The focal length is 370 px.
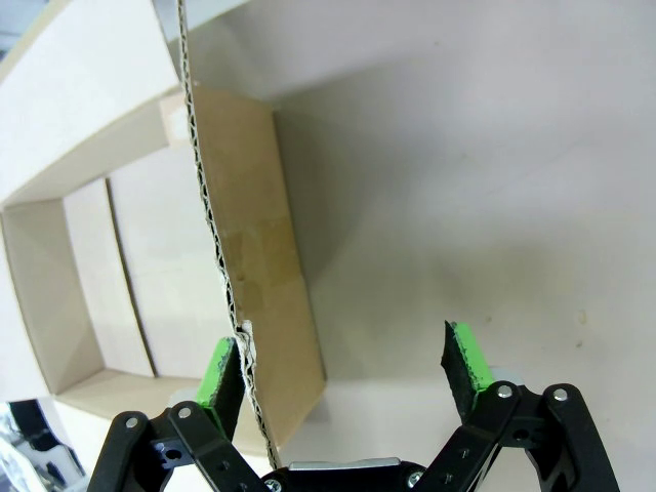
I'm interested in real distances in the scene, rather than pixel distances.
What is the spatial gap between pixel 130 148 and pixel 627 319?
17.27 inches

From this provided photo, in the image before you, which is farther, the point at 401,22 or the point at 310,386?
the point at 310,386

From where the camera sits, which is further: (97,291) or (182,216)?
(97,291)

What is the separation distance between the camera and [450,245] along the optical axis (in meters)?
0.262

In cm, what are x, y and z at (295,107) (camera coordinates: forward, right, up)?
(28.4, -2.6, 11.8)

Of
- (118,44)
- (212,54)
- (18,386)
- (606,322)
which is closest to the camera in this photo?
(118,44)

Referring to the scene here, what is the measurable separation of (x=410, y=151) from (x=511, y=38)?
11.8cm

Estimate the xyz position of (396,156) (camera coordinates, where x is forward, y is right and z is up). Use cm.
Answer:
(26.4, 4.9, 7.1)

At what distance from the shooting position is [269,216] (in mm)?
263

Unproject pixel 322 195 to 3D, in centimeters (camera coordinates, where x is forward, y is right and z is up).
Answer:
(29.0, -0.5, 4.6)

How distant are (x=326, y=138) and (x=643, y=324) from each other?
294 mm

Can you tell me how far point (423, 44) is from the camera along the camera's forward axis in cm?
23.9

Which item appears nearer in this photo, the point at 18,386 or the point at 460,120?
the point at 460,120

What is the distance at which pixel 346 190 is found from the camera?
282 millimetres

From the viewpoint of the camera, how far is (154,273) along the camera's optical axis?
0.369 meters

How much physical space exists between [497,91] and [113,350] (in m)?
0.513

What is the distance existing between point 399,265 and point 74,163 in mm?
295

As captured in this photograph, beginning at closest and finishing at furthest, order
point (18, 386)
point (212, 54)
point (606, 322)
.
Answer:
point (606, 322)
point (212, 54)
point (18, 386)

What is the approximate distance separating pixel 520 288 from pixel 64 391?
533 mm

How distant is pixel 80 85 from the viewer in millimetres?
204

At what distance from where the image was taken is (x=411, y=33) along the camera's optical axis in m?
0.241

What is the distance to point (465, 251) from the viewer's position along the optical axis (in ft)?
0.848

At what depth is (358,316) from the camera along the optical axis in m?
0.298
